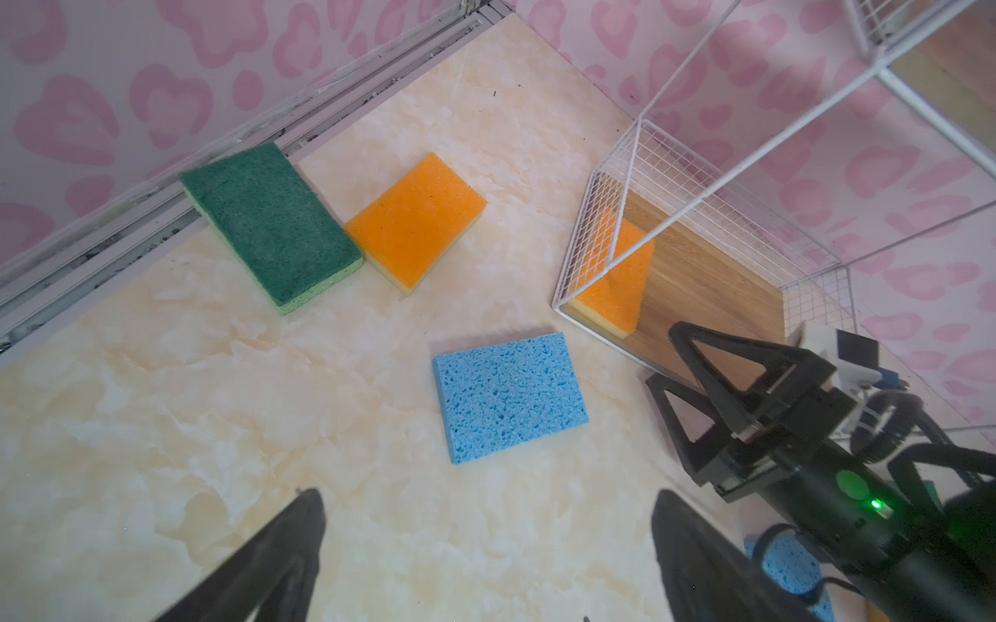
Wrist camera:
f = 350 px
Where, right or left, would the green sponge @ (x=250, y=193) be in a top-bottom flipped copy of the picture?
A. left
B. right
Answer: A.
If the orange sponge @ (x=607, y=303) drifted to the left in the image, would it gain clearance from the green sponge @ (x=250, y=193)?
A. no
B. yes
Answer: A.
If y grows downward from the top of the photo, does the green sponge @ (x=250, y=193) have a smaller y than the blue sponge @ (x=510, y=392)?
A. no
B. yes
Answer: B.
